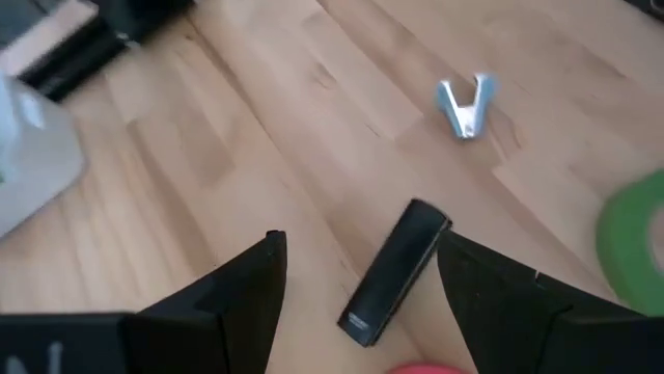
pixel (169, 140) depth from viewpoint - 15.5 inches
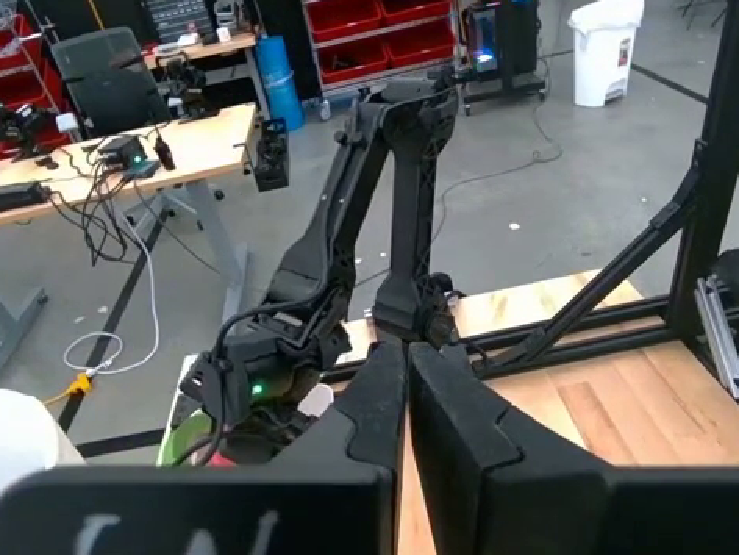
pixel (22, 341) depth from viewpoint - 101.8 inches
